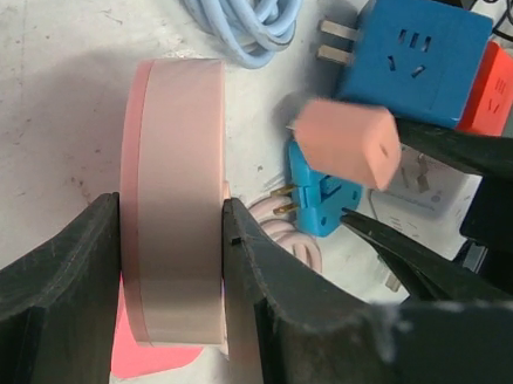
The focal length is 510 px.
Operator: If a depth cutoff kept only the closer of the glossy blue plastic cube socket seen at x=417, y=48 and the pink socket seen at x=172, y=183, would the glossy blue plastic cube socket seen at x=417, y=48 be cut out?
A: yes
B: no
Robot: A: yes
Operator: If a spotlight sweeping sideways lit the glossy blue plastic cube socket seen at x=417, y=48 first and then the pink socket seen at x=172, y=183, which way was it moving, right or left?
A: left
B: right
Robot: A: left
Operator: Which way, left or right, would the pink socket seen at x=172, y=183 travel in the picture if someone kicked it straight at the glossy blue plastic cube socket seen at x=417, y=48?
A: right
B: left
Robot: A: right
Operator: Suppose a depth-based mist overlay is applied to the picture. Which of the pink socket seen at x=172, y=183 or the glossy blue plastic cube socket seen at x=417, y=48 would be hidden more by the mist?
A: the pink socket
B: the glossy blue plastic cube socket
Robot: B: the glossy blue plastic cube socket
